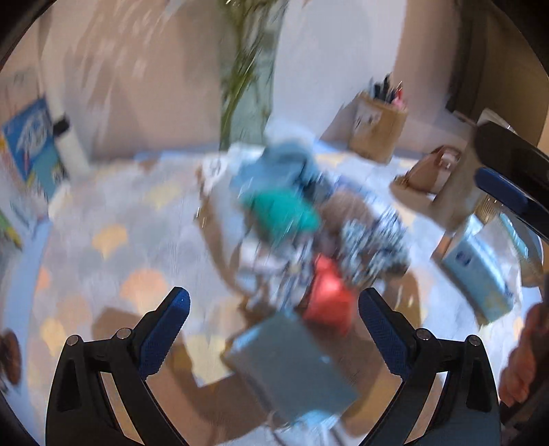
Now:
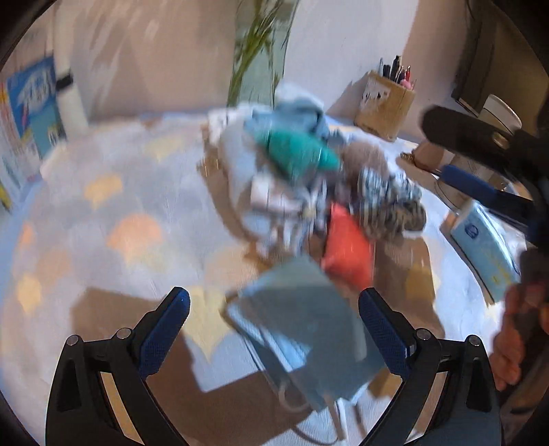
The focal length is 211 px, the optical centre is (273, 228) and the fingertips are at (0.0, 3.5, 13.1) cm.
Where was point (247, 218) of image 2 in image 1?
[238, 275]
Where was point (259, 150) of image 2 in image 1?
[246, 212]
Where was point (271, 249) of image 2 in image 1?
[261, 302]
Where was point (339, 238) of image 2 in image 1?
[321, 290]
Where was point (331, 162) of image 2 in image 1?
[311, 225]
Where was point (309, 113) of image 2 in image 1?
[295, 162]
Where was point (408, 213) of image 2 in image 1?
[389, 260]
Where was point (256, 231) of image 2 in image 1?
[246, 288]
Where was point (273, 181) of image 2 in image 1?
[259, 245]
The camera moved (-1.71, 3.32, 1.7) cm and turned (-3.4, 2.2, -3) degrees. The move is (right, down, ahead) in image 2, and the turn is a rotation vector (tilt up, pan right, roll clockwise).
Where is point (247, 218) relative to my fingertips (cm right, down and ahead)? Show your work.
Match in image 1: (238, 275)
Lens distortion: small
Corrected for the turn = (238, 275) rotated by (3.4, -2.2, 3) degrees = (228, 260)
Shift in y = 260 - 218 = 42 px
Pixels from centre = 260 - 228 = 32 px
Depth = (focal length · move down - pixels from centre · move ahead) / shift = (211 · 3.32 - 32 · 1.7) / 42 = (700.52 - 54.4) / 42 = 646.12 / 42 = 15.4 cm
Right of the camera = (x - centre x) · depth / focal length = (247 - 273) · 15.4 / 211 = -1.9 cm
Down from the camera = (y - centre y) · depth / focal length = (218 - 228) · 15.4 / 211 = -0.7 cm
Offset = (right, down, depth) - fingertips = (-1.9, -0.7, 15.4) - (0.0, 3.5, 13.1) = (-1.9, -4.2, 2.3) cm
Between the fingers? no
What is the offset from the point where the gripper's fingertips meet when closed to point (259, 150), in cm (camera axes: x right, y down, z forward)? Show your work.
Match in image 1: (246, 212)
Lens distortion: small
Corrected for the turn = (246, 212) rotated by (3.4, -2.2, 3) degrees = (239, 198)
Shift in y = 198 - 150 = 48 px
Pixels from centre = 198 - 228 = -30 px
Depth = (focal length · move down - pixels from centre · move ahead) / shift = (211 · 3.32 - (-30) · 1.7) / 48 = (700.52 - (-51)) / 48 = 751.52 / 48 = 15.7 cm
Right of the camera ≈ -1.1 cm
Down from the camera ≈ -6.1 cm
Offset = (right, down, depth) - fingertips = (-1.1, -6.1, 15.7) - (0.0, 3.5, 13.1) = (-1.1, -9.6, 2.6) cm
Between the fingers? no
